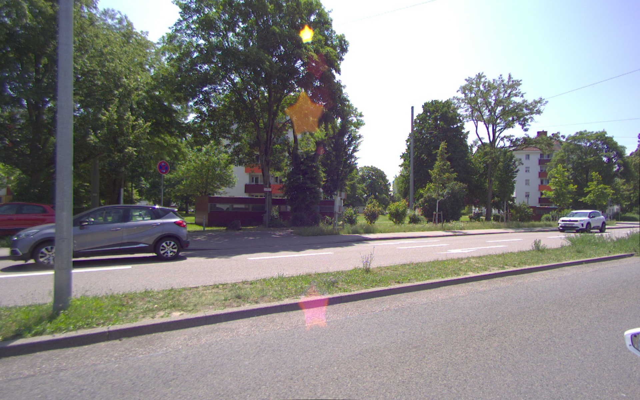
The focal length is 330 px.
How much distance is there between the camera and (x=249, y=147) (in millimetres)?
23140

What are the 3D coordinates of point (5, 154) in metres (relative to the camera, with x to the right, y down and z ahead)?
(-14.72, -2.15, 15.24)

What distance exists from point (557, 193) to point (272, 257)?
118 feet

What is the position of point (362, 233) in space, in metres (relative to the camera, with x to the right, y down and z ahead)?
(2.11, 1.61, 17.45)

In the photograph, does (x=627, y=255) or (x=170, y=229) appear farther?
(x=627, y=255)

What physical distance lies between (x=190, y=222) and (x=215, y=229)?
76cm

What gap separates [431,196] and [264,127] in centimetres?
1660

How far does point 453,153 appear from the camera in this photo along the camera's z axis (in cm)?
3488

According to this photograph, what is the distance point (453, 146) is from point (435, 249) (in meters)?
27.1

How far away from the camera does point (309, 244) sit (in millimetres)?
13170

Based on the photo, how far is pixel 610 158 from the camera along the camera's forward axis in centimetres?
4769

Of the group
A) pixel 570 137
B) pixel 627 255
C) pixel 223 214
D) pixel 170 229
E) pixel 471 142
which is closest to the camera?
pixel 170 229

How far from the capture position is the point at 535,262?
322 inches

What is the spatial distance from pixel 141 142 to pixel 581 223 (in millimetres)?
29098

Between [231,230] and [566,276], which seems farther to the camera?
[231,230]

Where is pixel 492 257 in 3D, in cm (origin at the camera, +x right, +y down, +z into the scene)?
(455, 142, 876)

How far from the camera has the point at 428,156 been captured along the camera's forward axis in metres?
36.6

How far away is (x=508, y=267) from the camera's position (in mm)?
7485

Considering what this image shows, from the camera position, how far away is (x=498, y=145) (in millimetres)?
31439

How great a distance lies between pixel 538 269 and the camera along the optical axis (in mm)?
7799

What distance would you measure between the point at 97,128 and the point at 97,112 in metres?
1.01

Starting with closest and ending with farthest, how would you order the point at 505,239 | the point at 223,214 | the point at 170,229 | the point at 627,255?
the point at 170,229 → the point at 627,255 → the point at 505,239 → the point at 223,214

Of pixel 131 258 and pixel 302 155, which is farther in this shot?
pixel 302 155
